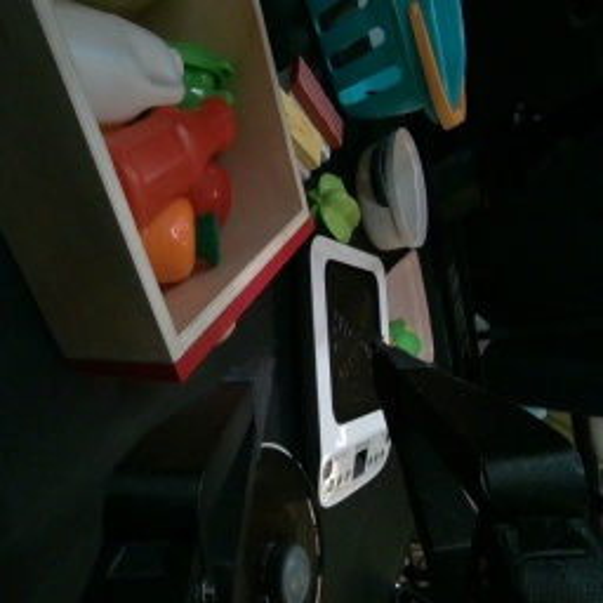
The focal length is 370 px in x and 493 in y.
Operator: Depth reading at pixel <118, 229>?
Robot: About 11.2 cm.
Operator: Depth reading at the ketchup at <175, 154>?
Robot: About 14.7 cm.
Operator: Depth reading at pixel <208, 81>?
Robot: About 17.5 cm.
Operator: Depth reading at pixel <267, 199>?
Robot: About 19.9 cm.
Operator: Depth reading at pixel <250, 126>?
Robot: About 18.9 cm.
Operator: Depth reading at pixel <519, 526>?
Robot: About 7.0 cm.
Operator: I want to know how far pixel <234, 71> is from the camera.
Robot: About 18.1 cm.
